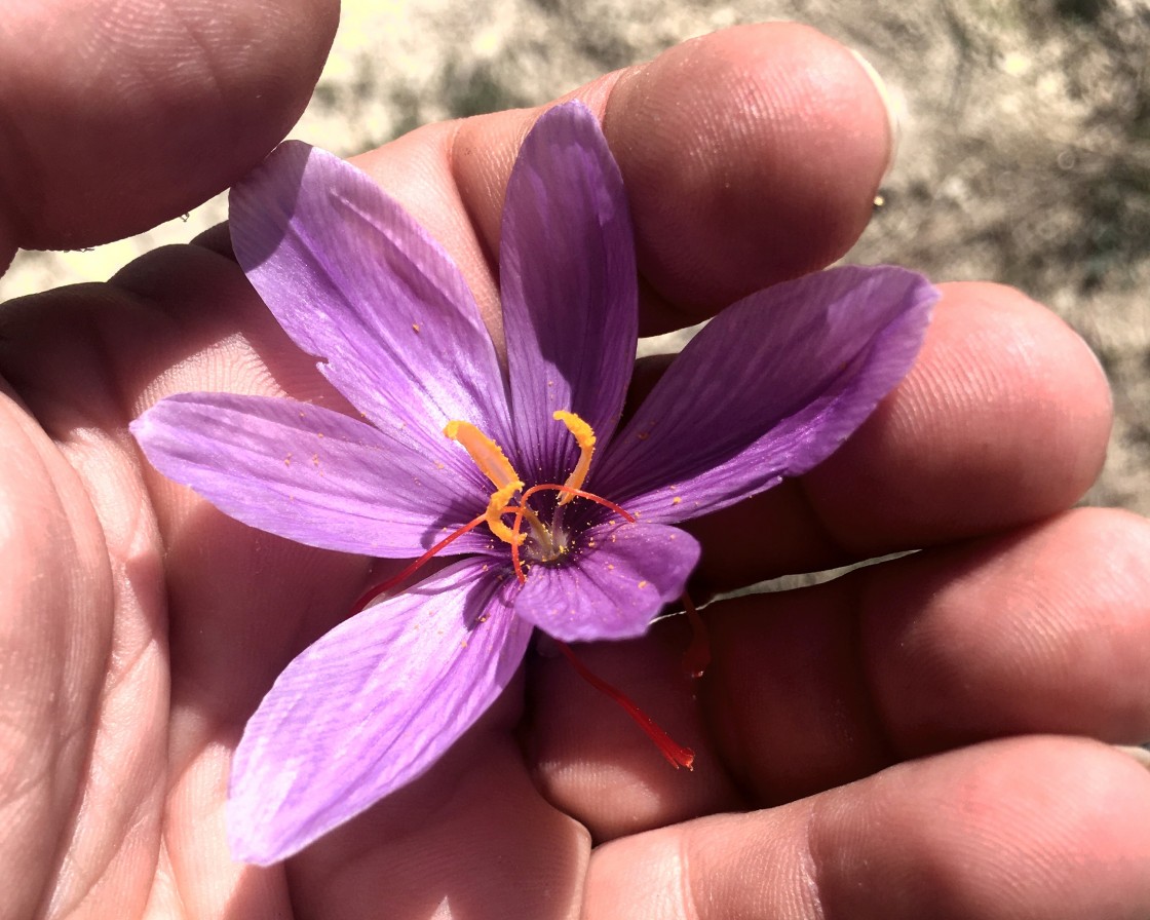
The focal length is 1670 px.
From the lens, the saffron thread at (635, 713) is about 12.1 centimeters away.
Relative to the camera, the saffron flower at (495, 448) sits at a depth of 12.6 centimeters.
The purple petal at (565, 285) sits 12.5 centimeters from the camera.
Point (588, 173) has a depth from the camera of 12.0 centimeters.
